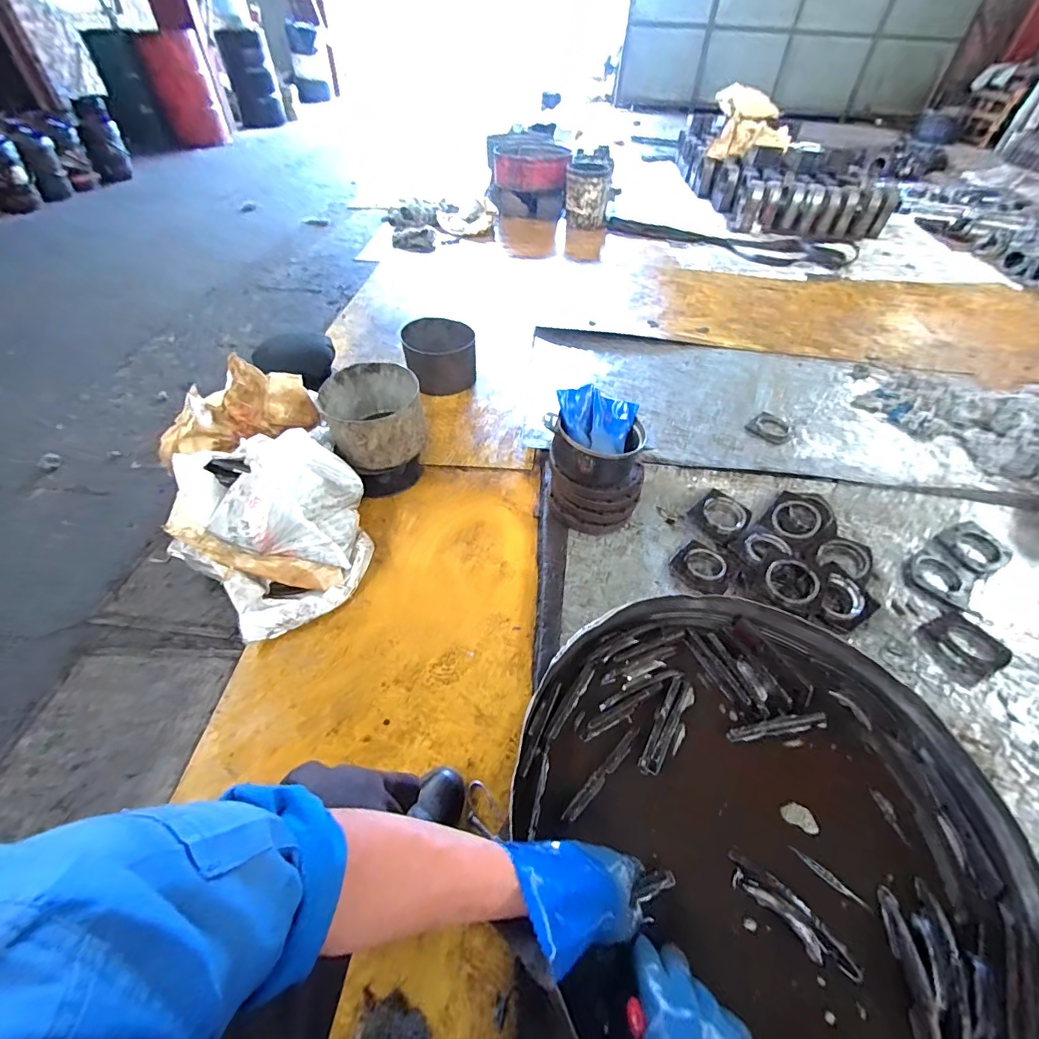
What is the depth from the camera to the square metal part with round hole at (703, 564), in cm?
123.1
